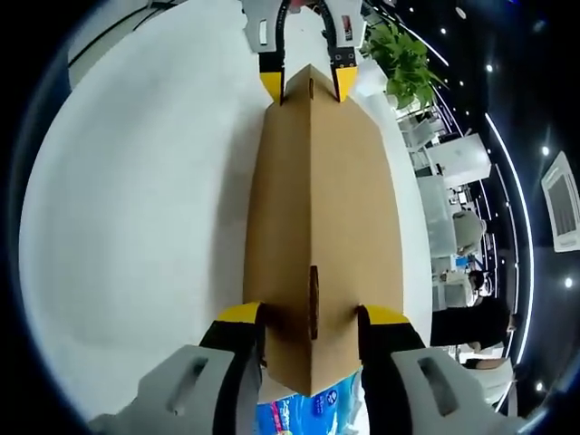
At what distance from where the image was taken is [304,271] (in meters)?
0.103

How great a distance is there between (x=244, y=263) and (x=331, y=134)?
0.442 feet

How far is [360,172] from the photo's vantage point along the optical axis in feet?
0.534

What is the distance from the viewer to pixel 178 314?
12.0 cm

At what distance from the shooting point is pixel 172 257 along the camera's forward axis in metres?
0.129

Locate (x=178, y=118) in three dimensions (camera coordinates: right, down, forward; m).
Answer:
(-0.127, -0.106, 0.148)

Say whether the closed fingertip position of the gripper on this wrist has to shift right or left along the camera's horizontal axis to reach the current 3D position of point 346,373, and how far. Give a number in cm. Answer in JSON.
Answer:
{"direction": "right", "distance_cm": 2.1}

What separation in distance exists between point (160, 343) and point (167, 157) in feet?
0.535

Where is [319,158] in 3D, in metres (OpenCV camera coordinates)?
(0.013, -0.043, 0.125)

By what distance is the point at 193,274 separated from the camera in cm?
13.9

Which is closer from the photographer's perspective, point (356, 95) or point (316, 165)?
point (316, 165)

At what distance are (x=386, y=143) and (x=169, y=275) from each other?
2.483 feet

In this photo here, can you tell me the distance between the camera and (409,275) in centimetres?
52.1

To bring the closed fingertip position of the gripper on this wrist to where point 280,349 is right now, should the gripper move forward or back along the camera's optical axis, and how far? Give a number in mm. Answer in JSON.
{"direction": "back", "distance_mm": 27}

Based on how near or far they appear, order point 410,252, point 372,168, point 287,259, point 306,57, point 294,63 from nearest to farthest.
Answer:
point 287,259 < point 372,168 < point 294,63 < point 306,57 < point 410,252

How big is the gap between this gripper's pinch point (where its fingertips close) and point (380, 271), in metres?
0.064

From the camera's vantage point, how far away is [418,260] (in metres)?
0.636

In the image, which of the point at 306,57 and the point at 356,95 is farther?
the point at 356,95

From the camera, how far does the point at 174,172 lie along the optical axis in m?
0.142

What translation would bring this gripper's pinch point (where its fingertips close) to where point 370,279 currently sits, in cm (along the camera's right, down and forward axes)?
(4.3, -0.9, 1.1)

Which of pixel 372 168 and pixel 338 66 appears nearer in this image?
pixel 338 66

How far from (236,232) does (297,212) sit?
86 mm

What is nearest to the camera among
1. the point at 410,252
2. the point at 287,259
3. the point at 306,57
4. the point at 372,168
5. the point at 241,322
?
the point at 241,322

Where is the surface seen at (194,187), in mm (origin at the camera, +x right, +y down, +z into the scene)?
(-98, -31, 154)

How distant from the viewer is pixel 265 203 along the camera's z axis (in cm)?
15.0

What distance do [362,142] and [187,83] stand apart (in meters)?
0.220

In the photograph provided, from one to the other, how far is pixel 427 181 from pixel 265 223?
1.112 meters
